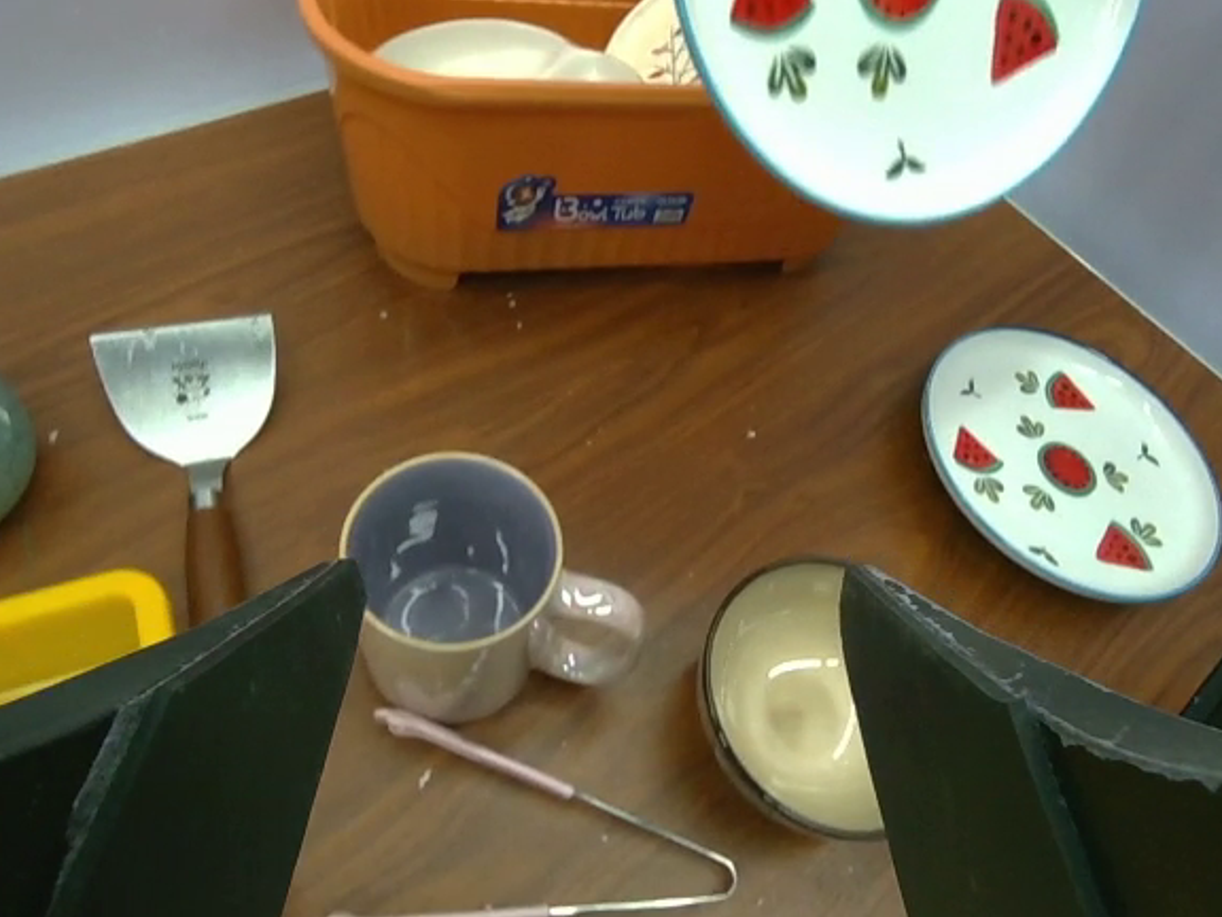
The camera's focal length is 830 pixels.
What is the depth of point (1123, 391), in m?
0.575
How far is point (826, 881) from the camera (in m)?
0.392
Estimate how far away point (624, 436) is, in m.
0.507
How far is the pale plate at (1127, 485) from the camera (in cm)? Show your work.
Actual size ≈ 20.2 cm
Edge pixels: (940, 359), (1204, 576)
Size in the image = √((1204 − 940)² + (576 − 359)²) = 342 px
Distance = focal length × actual size / size in the image = 830 × 20.2 / 342 = 49.0 cm
